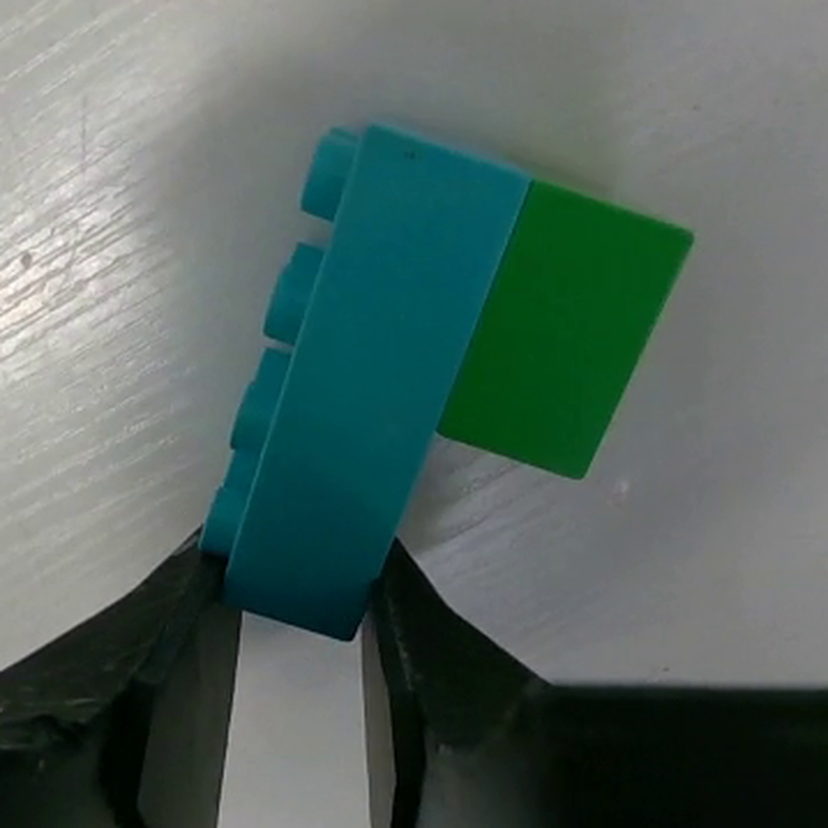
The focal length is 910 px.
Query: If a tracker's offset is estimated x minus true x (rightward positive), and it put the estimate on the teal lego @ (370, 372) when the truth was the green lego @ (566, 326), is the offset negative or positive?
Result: negative
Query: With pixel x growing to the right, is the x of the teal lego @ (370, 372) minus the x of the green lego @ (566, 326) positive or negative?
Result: negative
